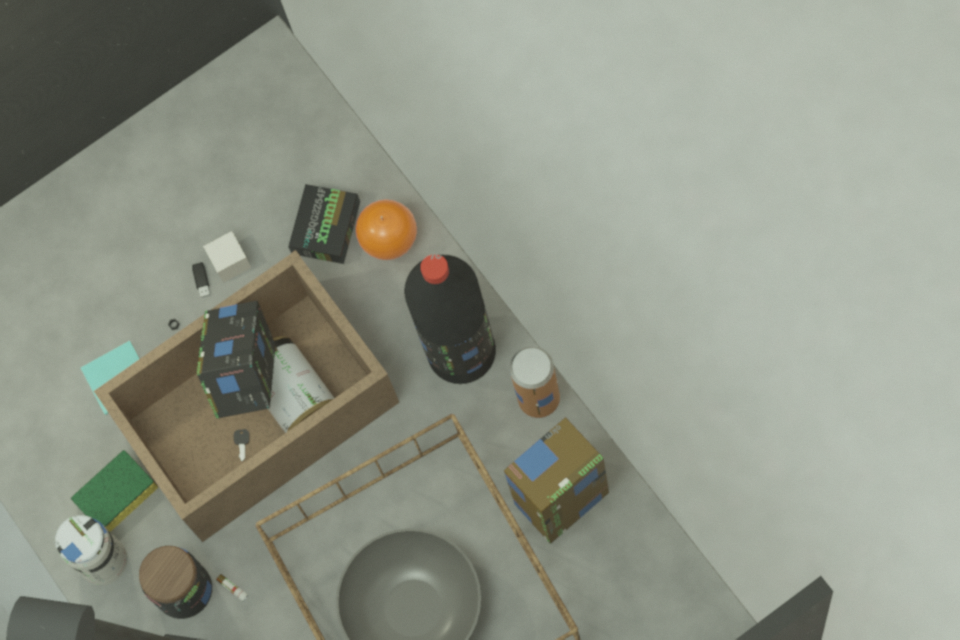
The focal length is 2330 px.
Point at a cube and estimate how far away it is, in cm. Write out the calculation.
Location: (227, 257)
Opposite edges: (218, 239), (236, 274)
Span in pixels = √((236 − 218)² + (274 − 239)²) = 39 px
Actual span ≈ 5.1 cm
Depth = focal length × actual span ÷ span in pixels = 2330 × 5.1 ÷ 39 = 304.7 cm
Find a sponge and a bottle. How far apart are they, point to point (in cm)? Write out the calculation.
Sponge: at (115, 491), depth ≈ 288.0 cm
Bottle: at (450, 318), depth ≈ 269.1 cm
Gap across the image ≈ 46.8 cm
Depth gap = 288.0 − 269.1 = 18.9 cm
Straight-line distance = √(gap across the image² + depth gap²) = √(46.8² + 18.9²) = 50.5 cm
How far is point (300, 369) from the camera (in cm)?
287.0
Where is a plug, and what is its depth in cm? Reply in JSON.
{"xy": [201, 279], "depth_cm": 298.4}
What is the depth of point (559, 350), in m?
3.59
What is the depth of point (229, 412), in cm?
278.6
